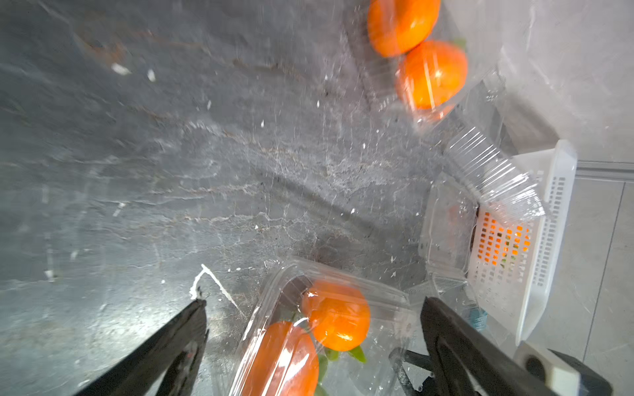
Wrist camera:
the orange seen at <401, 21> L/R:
right
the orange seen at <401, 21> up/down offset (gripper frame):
up: 12 cm
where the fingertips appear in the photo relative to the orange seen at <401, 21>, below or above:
below
